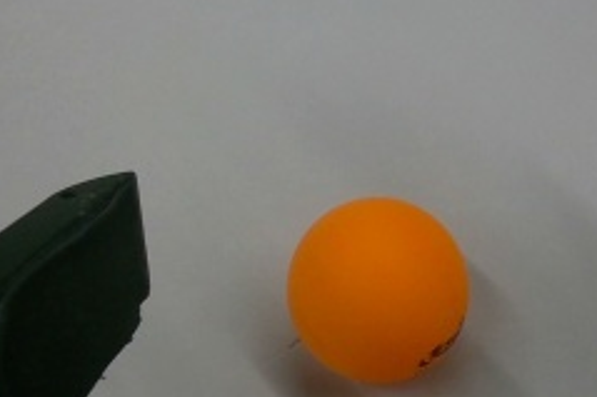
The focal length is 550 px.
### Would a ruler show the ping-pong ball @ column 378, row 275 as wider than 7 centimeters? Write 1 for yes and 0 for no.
0

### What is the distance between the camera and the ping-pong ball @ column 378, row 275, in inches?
4.1 inches

